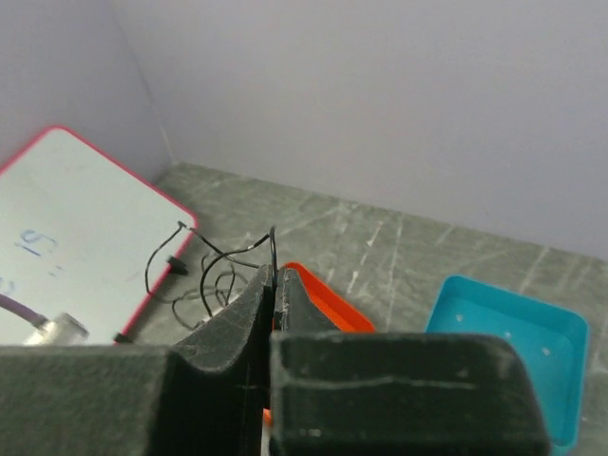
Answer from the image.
<question>How far is the spot at (x=460, y=95) away from the spot at (x=493, y=179)? [centimeters]</question>
<answer>15</answer>
<question>Work out which of the spot at (x=460, y=95) and the spot at (x=565, y=52) is closer to the camera.</question>
<answer>spot at (x=565, y=52)</answer>
<question>With the spot at (x=556, y=67) as zero, what's the depth of the spot at (x=493, y=179)? [centimeters]</question>
<answer>14</answer>
<question>Which is nearer in depth, the spot at (x=581, y=274) or the spot at (x=474, y=73)?</question>
<answer>spot at (x=474, y=73)</answer>
<question>How much distance separates the camera from the spot at (x=402, y=311)? [centimeters]</question>
<answer>63</answer>
